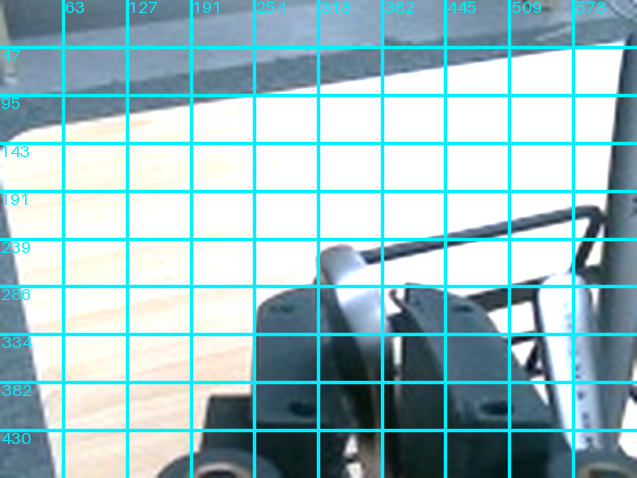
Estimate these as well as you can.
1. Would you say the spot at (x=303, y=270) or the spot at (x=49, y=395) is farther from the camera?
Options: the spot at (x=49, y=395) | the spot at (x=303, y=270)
the spot at (x=303, y=270)
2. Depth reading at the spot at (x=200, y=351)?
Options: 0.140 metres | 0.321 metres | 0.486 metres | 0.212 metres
0.321 metres
